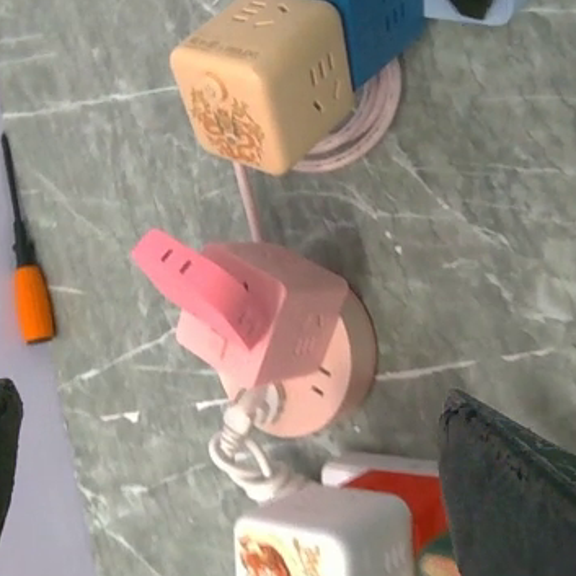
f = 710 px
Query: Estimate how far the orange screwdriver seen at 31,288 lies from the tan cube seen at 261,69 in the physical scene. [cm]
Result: 36.6
